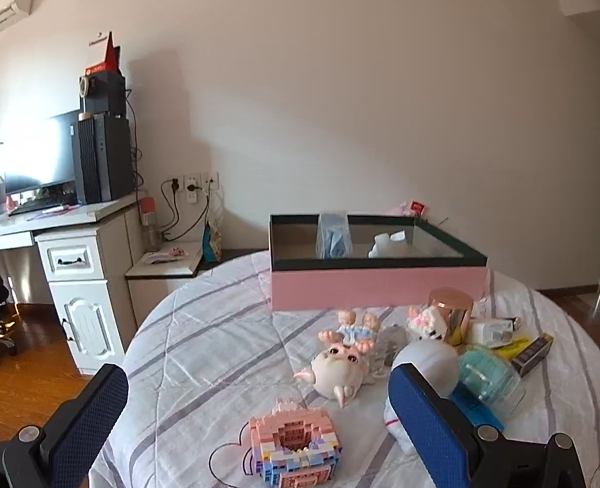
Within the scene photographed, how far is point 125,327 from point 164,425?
44.41 inches

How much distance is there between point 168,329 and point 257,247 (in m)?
1.285

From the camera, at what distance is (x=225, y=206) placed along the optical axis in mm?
1489

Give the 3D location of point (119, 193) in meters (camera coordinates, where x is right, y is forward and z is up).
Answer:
(-0.755, 1.168, 0.230)

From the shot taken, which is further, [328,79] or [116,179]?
[328,79]

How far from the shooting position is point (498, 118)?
5.063 feet

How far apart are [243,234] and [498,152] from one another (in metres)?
1.601

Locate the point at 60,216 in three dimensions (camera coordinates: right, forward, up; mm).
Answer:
(-853, 892, 123)

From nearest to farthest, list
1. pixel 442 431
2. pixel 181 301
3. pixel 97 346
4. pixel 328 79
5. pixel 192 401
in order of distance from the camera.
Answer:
pixel 442 431 → pixel 192 401 → pixel 181 301 → pixel 97 346 → pixel 328 79

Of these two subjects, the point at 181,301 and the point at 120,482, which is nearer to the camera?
the point at 120,482

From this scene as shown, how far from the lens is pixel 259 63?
4.357ft

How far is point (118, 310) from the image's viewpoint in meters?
1.054

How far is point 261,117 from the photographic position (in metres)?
1.401

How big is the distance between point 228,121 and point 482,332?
4.606 feet

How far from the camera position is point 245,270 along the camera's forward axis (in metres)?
0.447

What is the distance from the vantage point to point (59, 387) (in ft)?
3.168

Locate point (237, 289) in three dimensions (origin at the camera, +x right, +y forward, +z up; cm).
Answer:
(-7.7, 38.3, -5.6)

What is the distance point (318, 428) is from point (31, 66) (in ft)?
7.008

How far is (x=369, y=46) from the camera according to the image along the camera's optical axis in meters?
1.365

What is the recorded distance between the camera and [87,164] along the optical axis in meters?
1.022

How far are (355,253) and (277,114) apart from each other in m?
1.100

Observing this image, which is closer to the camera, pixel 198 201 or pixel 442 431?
pixel 442 431

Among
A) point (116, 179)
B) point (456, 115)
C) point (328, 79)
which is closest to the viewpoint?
point (116, 179)
